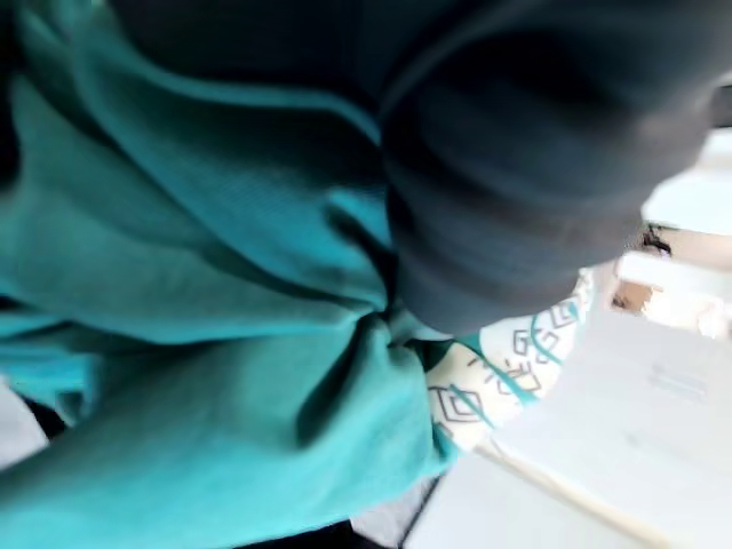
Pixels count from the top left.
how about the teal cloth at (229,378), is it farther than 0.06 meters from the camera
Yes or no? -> Yes.
